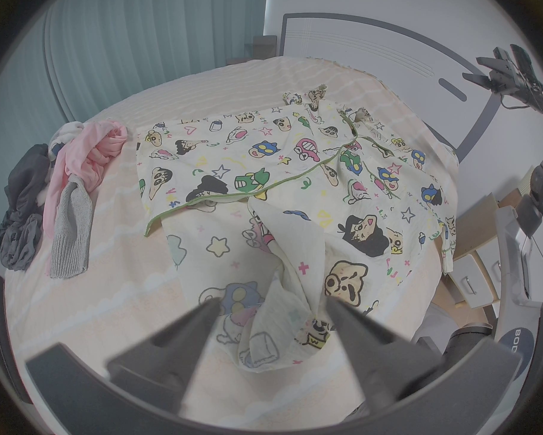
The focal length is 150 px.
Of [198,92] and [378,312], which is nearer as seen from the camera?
[378,312]

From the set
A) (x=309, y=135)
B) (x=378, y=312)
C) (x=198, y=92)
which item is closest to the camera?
(x=378, y=312)

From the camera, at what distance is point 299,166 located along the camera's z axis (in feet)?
0.686

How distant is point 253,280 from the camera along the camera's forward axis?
0.137 m

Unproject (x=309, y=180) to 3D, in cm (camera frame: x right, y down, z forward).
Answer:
(4.9, -4.8, 19.6)

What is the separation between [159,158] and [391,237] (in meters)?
0.339

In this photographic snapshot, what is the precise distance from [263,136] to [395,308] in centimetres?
32.0

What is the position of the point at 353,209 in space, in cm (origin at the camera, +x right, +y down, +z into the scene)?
(10.3, -1.1, 17.8)

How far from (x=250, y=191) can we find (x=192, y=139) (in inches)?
7.23

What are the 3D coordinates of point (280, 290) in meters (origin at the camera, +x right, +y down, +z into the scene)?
(0.007, 0.056, 0.112)

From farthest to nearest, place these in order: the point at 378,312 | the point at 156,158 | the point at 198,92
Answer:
the point at 198,92
the point at 156,158
the point at 378,312

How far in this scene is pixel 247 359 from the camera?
0.097 meters

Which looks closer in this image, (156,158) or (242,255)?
(242,255)

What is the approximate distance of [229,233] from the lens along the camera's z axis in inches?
6.25

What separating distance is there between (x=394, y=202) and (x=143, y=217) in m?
0.360

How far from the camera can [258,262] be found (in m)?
0.145

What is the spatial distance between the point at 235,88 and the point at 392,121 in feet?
1.768

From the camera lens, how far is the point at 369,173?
236 millimetres

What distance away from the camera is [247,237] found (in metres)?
0.159

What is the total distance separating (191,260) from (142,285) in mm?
65

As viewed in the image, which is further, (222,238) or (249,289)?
(222,238)

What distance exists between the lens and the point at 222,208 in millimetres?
173

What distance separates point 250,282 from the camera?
0.135m
